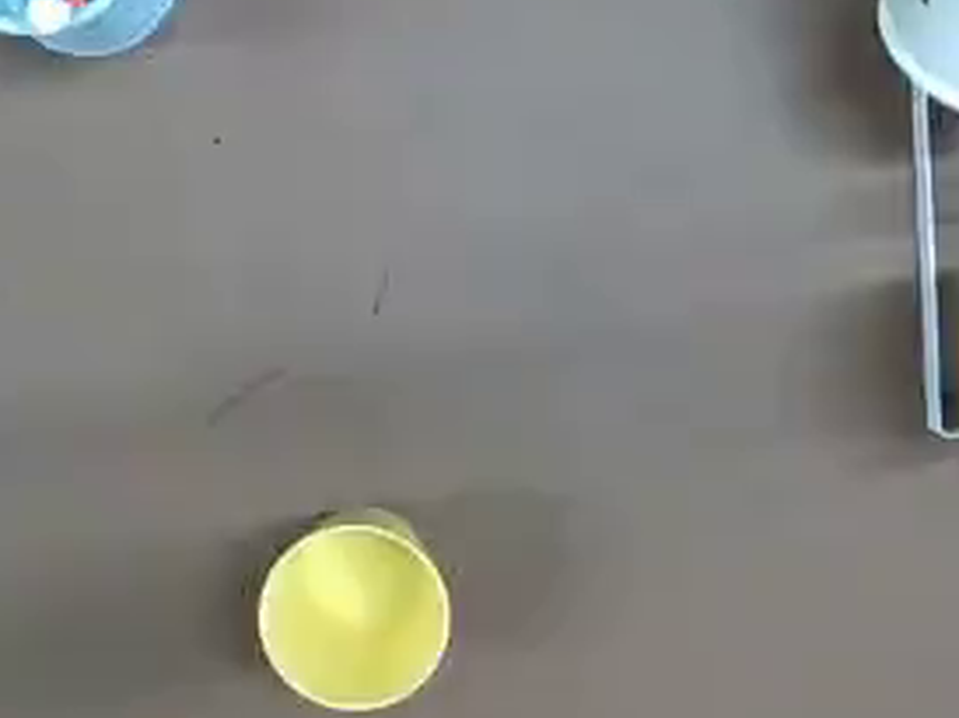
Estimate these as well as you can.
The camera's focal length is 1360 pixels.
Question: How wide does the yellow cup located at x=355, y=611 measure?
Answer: About 7.9 cm.

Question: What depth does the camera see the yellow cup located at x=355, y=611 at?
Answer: About 59.6 cm.

